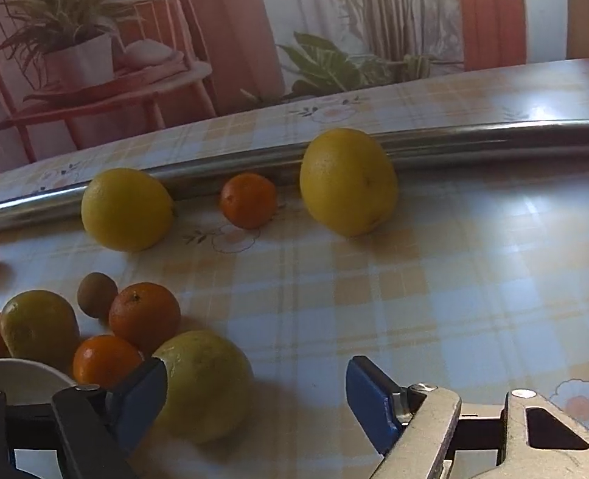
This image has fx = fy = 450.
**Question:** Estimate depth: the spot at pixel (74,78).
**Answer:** Approx. 69.3 cm.

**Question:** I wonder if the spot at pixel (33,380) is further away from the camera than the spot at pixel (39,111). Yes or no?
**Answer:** No.

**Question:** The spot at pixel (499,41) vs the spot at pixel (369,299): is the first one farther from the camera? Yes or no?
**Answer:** Yes.

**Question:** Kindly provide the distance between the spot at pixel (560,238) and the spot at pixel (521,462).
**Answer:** Approx. 20.4 cm.

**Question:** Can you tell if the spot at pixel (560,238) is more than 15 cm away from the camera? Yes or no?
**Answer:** Yes.

